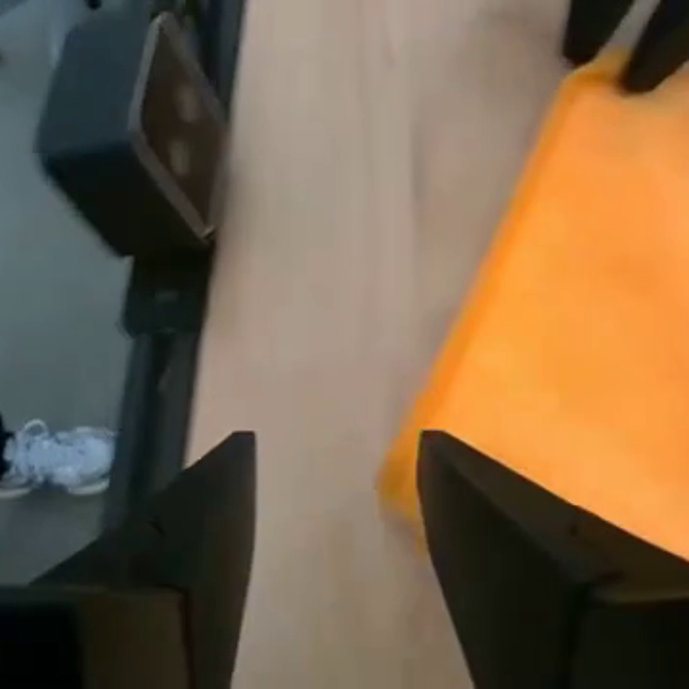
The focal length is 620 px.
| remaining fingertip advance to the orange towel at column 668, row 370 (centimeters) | 3.3 |
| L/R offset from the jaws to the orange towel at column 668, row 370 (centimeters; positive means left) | -7.4 |
